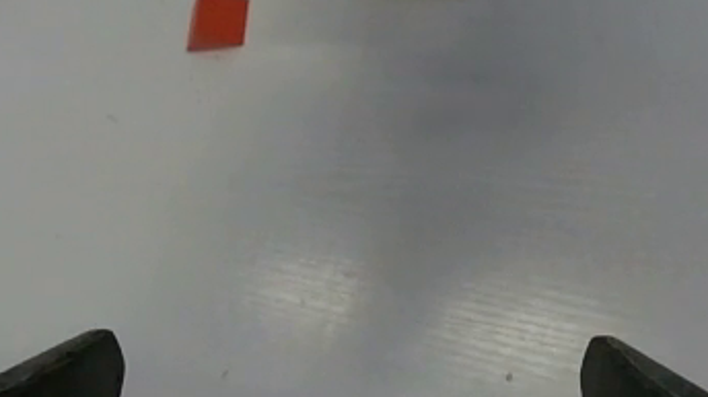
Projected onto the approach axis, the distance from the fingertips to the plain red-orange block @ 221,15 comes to 31.1 cm.
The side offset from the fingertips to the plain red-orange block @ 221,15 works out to 8.5 cm left.
